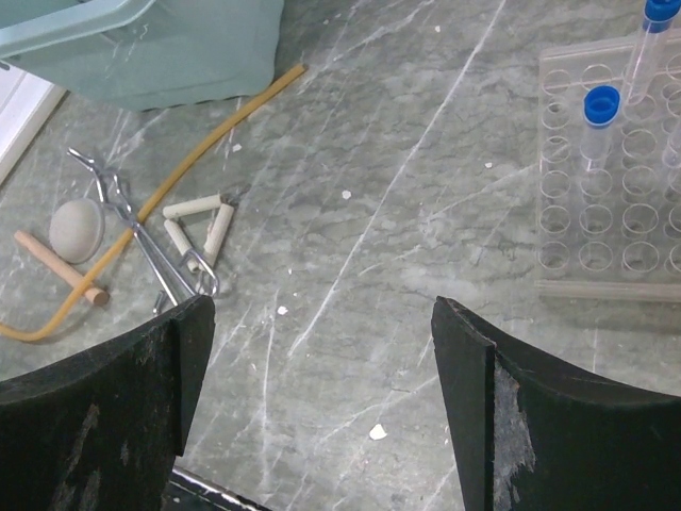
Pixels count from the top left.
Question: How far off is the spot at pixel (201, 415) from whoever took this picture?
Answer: Roughly 350 mm from the viewpoint.

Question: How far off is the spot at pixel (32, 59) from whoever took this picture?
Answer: Roughly 315 mm from the viewpoint.

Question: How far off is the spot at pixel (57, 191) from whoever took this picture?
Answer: Roughly 474 mm from the viewpoint.

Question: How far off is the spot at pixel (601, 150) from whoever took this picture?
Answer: Roughly 231 mm from the viewpoint.

